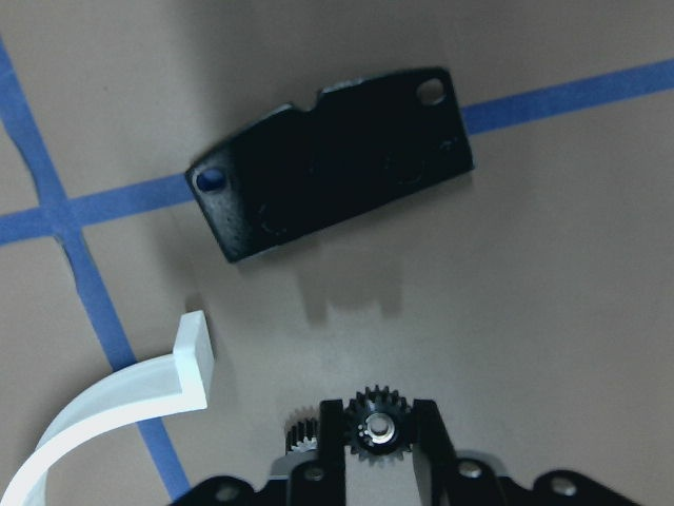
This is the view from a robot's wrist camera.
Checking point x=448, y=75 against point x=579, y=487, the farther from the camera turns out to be point x=448, y=75.
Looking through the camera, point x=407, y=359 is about 19.3cm away.
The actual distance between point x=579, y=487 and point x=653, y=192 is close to 12.2cm.
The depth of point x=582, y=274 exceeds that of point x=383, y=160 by 3.3cm.
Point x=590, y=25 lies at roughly 15.7cm from the camera.
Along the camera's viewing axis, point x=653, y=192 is 17.9cm out.
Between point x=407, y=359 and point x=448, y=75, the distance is 10.6cm.
